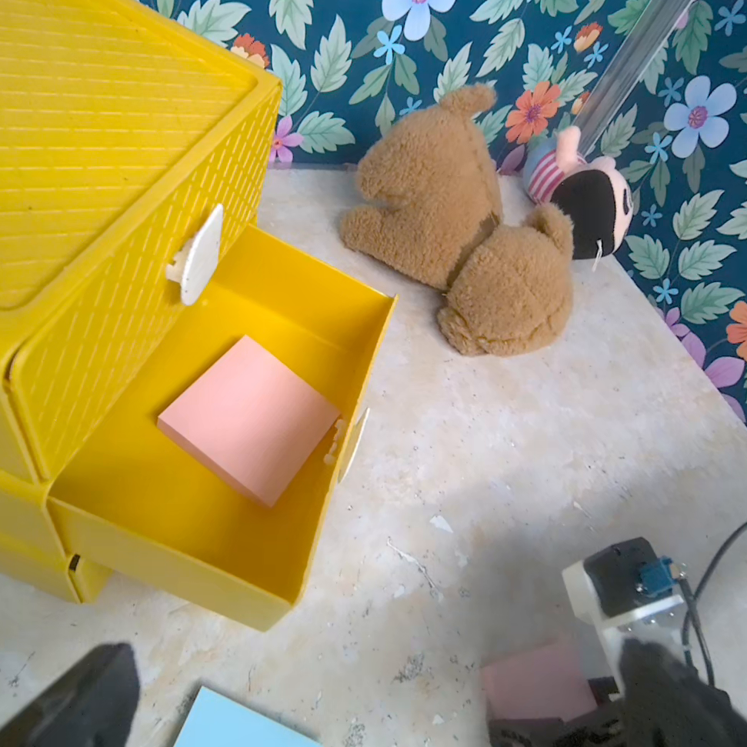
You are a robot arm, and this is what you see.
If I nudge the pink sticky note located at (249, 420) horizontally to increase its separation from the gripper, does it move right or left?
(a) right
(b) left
(b) left
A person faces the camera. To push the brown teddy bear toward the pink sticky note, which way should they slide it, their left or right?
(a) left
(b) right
(b) right
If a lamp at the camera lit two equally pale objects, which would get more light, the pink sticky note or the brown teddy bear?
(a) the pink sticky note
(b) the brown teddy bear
(a) the pink sticky note
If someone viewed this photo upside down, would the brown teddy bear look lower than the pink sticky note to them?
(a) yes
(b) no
(a) yes
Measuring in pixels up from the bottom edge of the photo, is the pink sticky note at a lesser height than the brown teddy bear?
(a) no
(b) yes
(b) yes
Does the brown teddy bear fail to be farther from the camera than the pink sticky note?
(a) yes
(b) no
(b) no
